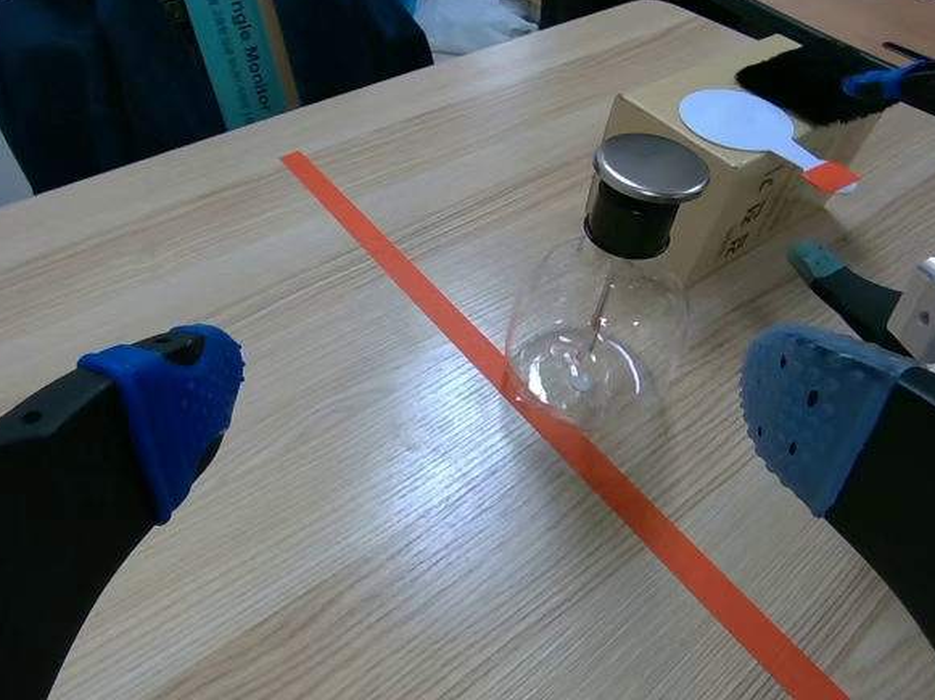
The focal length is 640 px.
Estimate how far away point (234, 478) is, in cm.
33.5
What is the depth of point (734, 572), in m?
0.309
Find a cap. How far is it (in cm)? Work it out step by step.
Pixel: (647, 172)
Opposite edges: (601, 246), (669, 140)
Size in pixels = sqrt((669 - 601)^2 + (246 - 140)^2) = 126 px
Physical size ≈ 5.5 cm
Depth = focal length * physical size / size in pixels = 640 * 5.5 / 126 = 27.9 cm
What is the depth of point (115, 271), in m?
0.435
